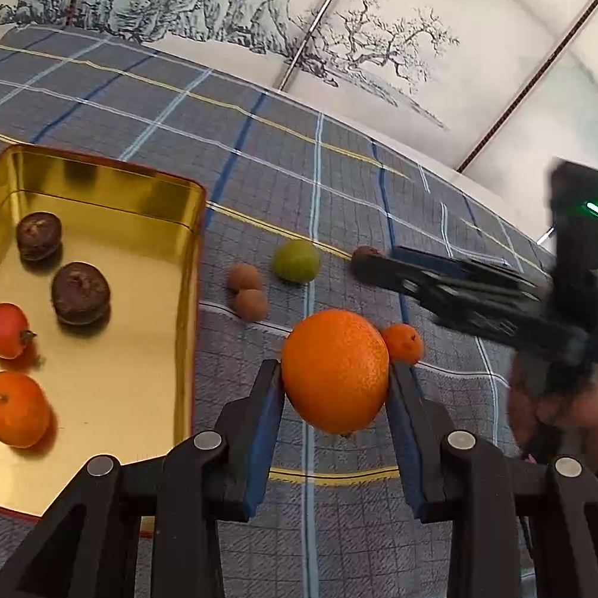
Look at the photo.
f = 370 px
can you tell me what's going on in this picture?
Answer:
a black gripper is holding an orange above a checked cloth, with some smaller fruits lying around, a gold tray on the left and another dark gripper on the right.
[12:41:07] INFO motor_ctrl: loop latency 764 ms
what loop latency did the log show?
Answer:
764 ms
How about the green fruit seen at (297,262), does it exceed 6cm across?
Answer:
No.
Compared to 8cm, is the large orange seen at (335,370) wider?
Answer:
No.
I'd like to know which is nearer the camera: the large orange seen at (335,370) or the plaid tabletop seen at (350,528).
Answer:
Weighing the large orange seen at (335,370) against the plaid tabletop seen at (350,528) for camera distance, the nearer is the large orange.
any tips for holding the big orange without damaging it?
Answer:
grip it gently, don't squeeze
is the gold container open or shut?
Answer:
open
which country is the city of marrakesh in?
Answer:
morocco
